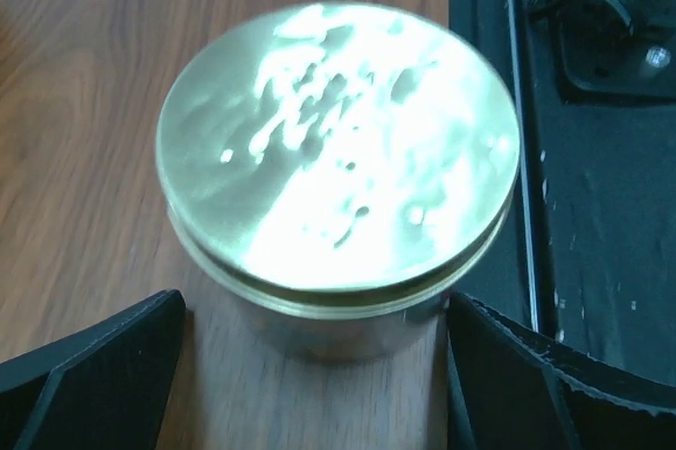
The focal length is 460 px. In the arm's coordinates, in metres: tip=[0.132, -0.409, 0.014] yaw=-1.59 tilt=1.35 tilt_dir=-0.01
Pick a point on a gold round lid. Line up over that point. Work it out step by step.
Gold round lid: at (340, 139)
Spot straight below the gripper: (316, 304)
Gap right in the picture: about 0.011 m
Gap up in the picture: about 0.015 m
Picture right, in the arm's axes = (cos(yaw), sin(yaw)) = (cos(-1.59), sin(-1.59)) = (-0.019, -1.000)
Picture up, in the arm's axes = (-sin(yaw), cos(yaw)) = (1.000, -0.019)
Move = gap right * picture right + gap up * picture up = 0.011 * (-0.019, -1.000) + 0.015 * (1.000, -0.019) = (0.015, -0.011) m
New position = tip + move = (0.132, -0.409) + (0.015, -0.011) = (0.147, -0.420) m
Distance to move = sqrt(0.015^2 + (-0.011)^2) = 0.019 m
Lined up before the move (within 0.02 m)? 0.019 < 0.02, so yes
